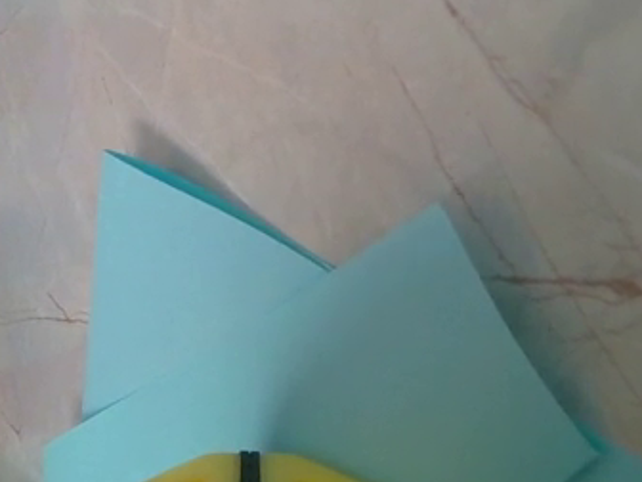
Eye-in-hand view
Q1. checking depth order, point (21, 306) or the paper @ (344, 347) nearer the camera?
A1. The paper @ (344, 347), by the look of it.

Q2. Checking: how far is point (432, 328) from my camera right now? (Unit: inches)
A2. About 3.0 in.

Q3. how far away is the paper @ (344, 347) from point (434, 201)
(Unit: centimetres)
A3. Looks like 2.0 cm.

